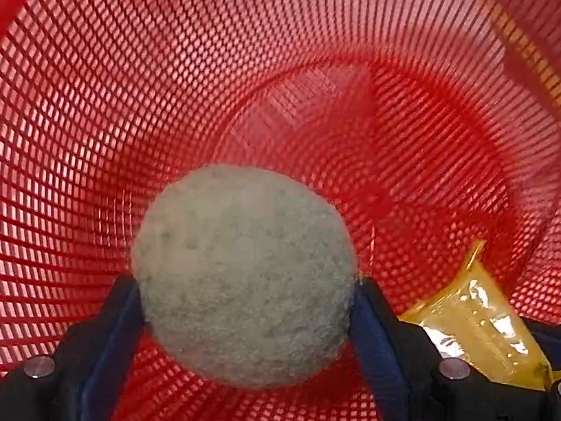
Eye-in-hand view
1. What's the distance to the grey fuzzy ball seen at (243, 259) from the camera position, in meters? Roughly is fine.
0.10
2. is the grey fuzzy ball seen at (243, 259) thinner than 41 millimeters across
no
